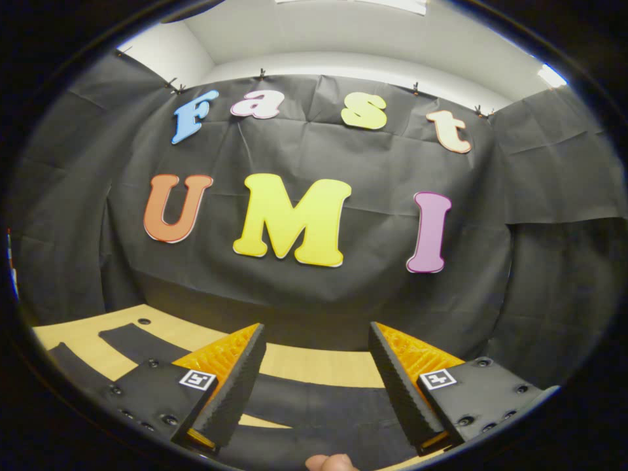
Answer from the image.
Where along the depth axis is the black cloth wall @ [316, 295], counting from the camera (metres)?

0.85 m

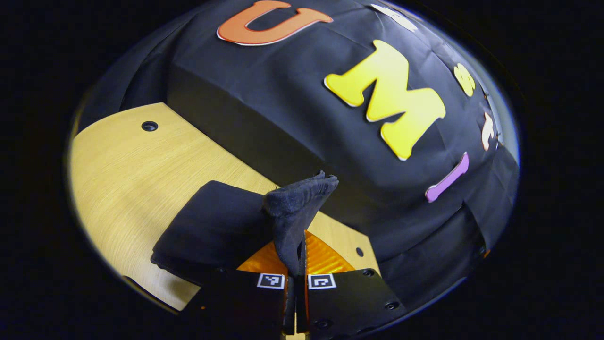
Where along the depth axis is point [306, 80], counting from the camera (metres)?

0.33 m

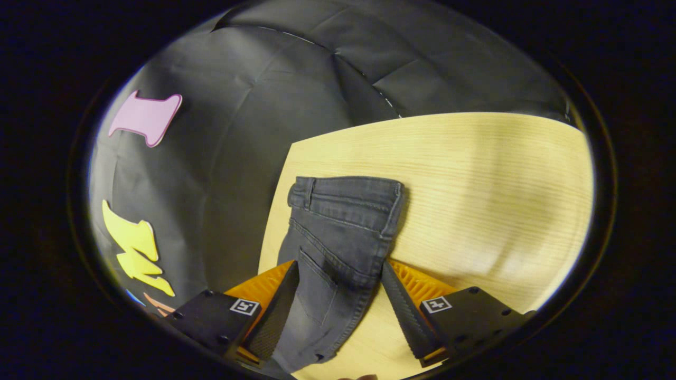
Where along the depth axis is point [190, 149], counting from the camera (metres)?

0.30 m

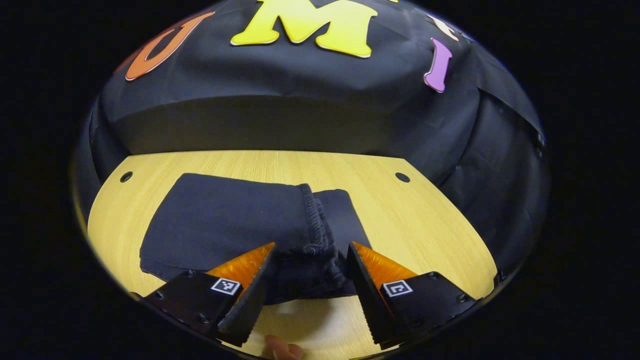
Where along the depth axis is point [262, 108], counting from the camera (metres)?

0.31 m

